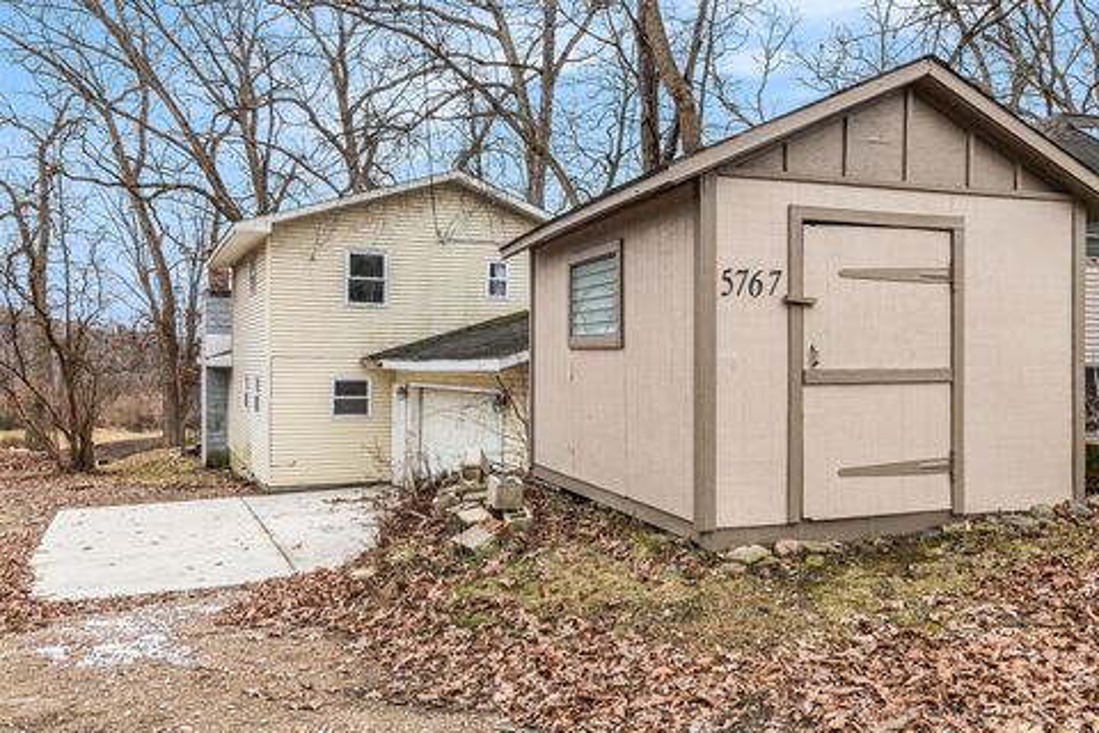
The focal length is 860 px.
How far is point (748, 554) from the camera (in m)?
6.105
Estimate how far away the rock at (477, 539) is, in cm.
729.3
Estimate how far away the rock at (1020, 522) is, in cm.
672.7
